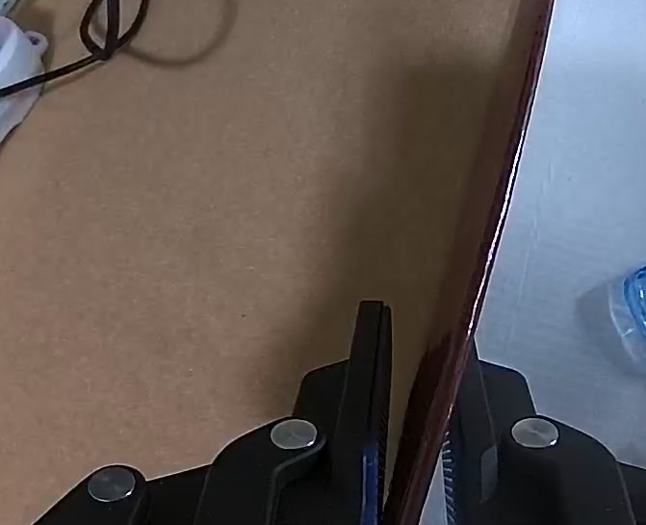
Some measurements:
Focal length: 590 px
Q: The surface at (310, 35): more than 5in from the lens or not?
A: Yes
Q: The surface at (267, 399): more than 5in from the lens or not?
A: Yes
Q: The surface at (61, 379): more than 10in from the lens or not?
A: No
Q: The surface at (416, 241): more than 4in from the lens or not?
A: Yes
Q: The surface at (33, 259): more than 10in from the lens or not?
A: No
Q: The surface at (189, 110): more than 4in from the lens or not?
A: Yes
